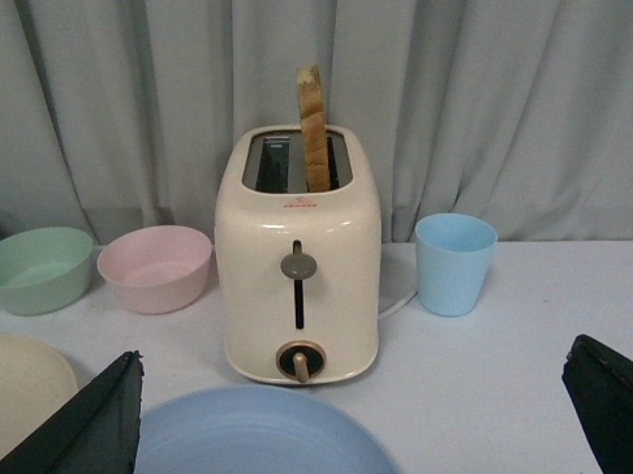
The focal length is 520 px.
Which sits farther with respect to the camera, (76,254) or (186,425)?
(76,254)

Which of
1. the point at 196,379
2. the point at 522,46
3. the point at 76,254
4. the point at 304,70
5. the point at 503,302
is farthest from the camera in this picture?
the point at 76,254

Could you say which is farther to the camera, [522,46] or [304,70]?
[522,46]

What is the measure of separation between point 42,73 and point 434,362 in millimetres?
464

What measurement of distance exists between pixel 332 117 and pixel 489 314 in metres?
0.247

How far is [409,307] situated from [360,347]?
0.126 meters

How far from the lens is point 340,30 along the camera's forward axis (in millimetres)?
469

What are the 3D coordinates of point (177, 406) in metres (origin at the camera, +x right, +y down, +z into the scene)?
(-0.102, 0.126, 0.377)

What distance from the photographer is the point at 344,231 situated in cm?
35.8

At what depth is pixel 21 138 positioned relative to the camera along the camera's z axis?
0.519 meters

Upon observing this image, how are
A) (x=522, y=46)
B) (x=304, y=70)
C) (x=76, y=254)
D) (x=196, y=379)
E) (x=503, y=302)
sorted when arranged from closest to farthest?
1. (x=304, y=70)
2. (x=196, y=379)
3. (x=522, y=46)
4. (x=503, y=302)
5. (x=76, y=254)

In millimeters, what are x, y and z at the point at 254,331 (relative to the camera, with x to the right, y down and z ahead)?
(-47, 72, 392)

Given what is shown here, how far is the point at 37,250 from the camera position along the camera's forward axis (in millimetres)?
564

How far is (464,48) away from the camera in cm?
48.9

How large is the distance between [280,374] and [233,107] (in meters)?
0.262

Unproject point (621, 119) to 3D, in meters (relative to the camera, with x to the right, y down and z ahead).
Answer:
(0.308, -0.119, 0.536)

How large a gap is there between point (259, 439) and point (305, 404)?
4.2 centimetres

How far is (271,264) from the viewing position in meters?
0.361

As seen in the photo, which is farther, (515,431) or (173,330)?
(173,330)

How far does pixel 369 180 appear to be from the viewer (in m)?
0.412

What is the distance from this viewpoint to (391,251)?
1.985 ft

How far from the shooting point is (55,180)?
1.804ft

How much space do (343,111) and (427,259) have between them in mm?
166
